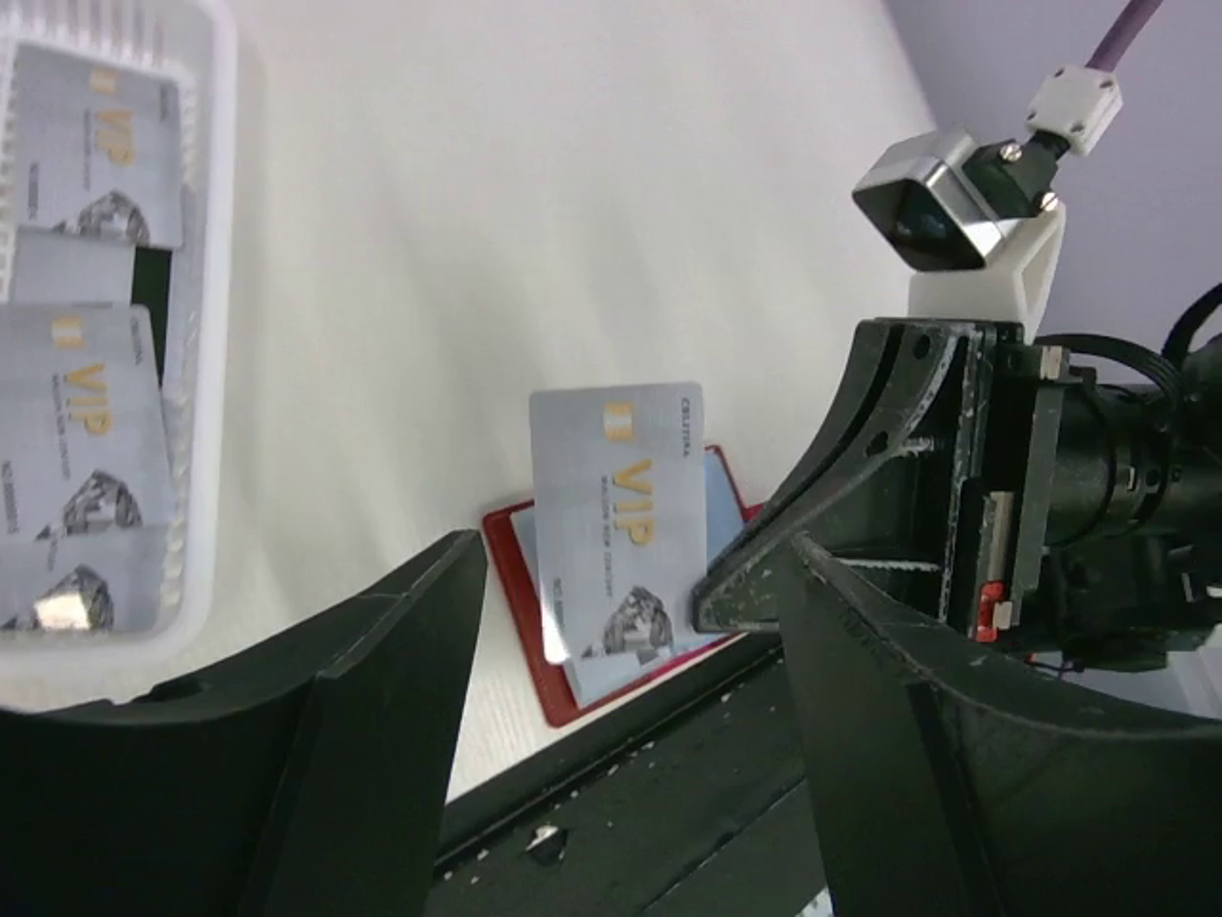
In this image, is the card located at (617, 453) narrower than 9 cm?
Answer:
yes
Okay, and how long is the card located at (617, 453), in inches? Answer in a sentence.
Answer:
Judging from the image, the card located at (617, 453) is about 3.3 in long.
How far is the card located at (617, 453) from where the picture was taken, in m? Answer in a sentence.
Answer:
The card located at (617, 453) is at a depth of 0.223 m.
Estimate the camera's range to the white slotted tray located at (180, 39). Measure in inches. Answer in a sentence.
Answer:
The estimated depth of the white slotted tray located at (180, 39) from the camera is 12.6 in.
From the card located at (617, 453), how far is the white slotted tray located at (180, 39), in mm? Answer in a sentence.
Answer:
A string stretched from the card located at (617, 453) to the white slotted tray located at (180, 39) would measure 281 mm.
